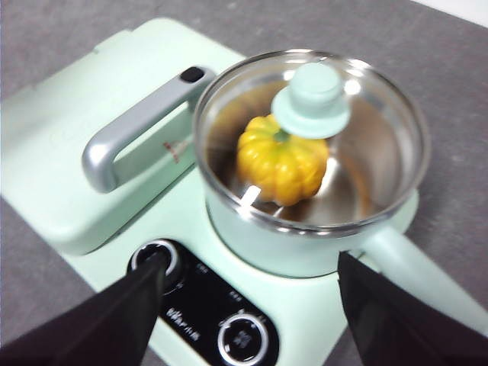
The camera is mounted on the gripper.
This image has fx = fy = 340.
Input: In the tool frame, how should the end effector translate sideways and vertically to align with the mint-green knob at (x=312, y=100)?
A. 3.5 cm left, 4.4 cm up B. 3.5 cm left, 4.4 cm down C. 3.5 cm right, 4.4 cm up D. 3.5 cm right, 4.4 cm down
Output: C. 3.5 cm right, 4.4 cm up
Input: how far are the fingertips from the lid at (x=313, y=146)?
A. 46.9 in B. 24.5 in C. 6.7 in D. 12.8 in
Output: C. 6.7 in
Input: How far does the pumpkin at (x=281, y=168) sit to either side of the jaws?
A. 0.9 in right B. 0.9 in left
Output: A. 0.9 in right
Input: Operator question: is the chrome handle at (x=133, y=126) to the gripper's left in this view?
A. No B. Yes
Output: B. Yes
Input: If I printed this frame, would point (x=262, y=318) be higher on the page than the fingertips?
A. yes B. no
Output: B. no
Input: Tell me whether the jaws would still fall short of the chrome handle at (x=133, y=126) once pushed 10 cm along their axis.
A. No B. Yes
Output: B. Yes
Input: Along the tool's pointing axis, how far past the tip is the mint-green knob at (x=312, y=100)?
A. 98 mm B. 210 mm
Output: A. 98 mm
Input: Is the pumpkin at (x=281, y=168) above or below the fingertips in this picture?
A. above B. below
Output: A. above
